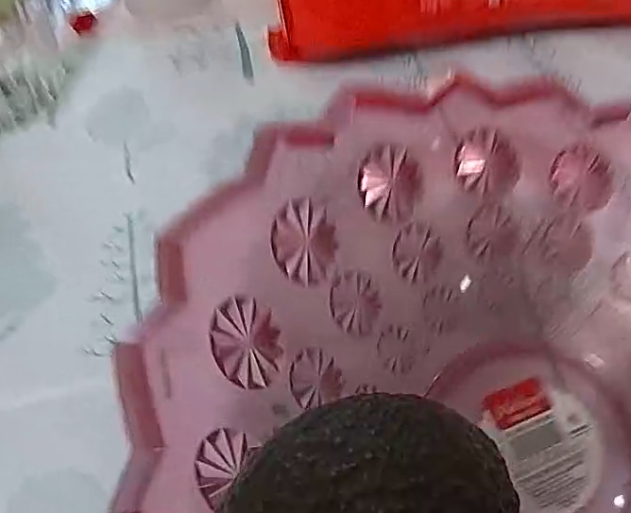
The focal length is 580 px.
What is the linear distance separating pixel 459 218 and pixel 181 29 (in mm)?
240

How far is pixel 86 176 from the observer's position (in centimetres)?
28.3

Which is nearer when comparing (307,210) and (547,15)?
(307,210)

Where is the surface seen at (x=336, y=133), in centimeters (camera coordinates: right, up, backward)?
(0.7, 4.5, -21.0)

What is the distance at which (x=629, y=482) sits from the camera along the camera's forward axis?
19.4cm

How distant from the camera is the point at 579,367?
222 millimetres

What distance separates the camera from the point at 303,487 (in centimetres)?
7.8

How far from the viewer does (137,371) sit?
0.483ft

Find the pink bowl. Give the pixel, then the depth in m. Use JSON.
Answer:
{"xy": [261, 203], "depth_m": 0.195}

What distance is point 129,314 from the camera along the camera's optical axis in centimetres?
23.6

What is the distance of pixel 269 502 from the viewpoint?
7.8cm

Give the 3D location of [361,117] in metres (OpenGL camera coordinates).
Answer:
(0.016, 0.053, -0.214)

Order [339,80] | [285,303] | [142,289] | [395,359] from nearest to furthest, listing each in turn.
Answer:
1. [285,303]
2. [395,359]
3. [142,289]
4. [339,80]

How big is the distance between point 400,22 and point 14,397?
271 mm

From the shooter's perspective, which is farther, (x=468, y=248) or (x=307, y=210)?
(x=468, y=248)

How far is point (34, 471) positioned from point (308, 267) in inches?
5.15

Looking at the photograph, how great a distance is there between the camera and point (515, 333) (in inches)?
9.05

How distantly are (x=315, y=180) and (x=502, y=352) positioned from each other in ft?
0.332
